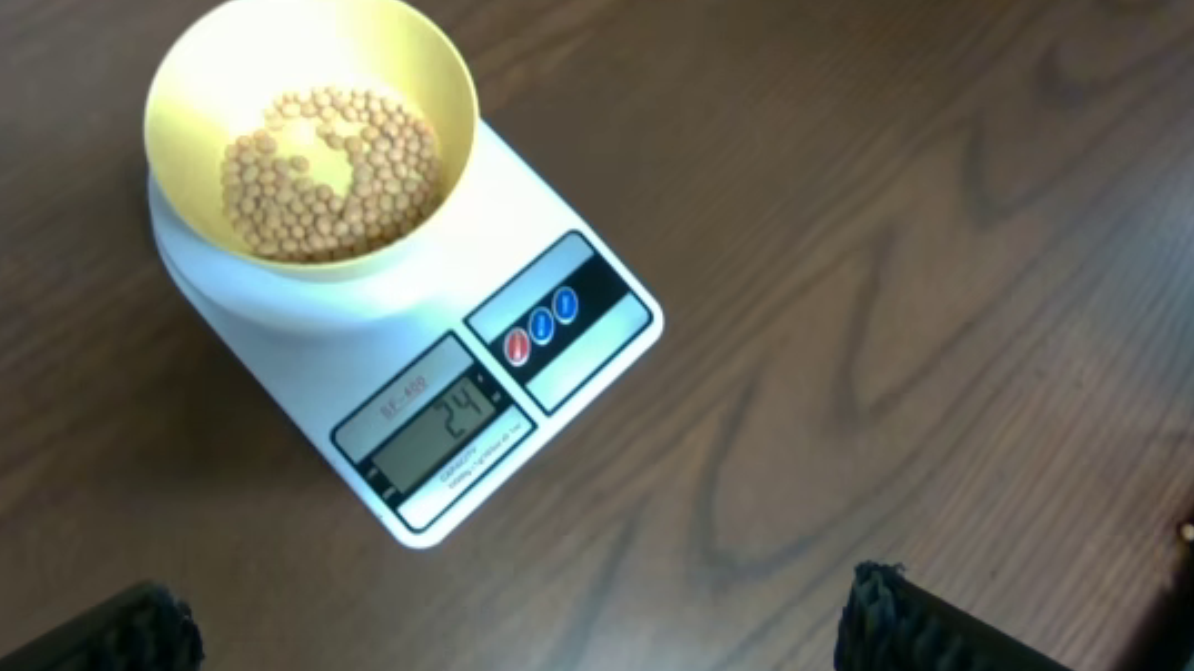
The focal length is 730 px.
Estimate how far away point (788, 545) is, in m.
0.315
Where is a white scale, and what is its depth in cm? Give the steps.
Pixel: (428, 392)
Endpoints: (268, 388), (519, 158)
Size in the image = √((519 - 268)² + (388 - 158)²) = 340 px
Physical size ≈ 15.0 cm
Distance from the camera = focal length · physical size / size in the image = 730 · 15.0 / 340 = 32.2 cm
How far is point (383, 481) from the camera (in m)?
0.290
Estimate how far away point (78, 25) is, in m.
0.359
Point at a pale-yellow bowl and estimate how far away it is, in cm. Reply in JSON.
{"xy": [307, 34], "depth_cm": 28.9}
